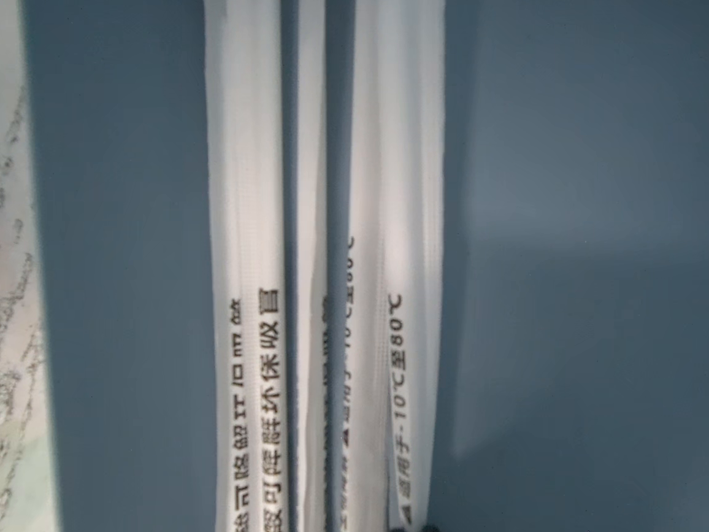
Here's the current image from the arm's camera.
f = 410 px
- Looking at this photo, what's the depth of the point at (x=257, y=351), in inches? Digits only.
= 4.2
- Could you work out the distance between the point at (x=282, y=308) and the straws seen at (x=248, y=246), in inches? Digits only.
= 0.6
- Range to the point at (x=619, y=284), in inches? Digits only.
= 3.2
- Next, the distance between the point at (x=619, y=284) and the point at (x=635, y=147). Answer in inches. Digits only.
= 1.0
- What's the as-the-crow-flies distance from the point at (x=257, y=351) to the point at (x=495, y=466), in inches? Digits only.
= 2.5
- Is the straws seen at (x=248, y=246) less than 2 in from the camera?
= no
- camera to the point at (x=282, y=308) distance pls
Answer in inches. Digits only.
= 4.2
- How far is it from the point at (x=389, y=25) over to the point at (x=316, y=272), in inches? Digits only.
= 2.1
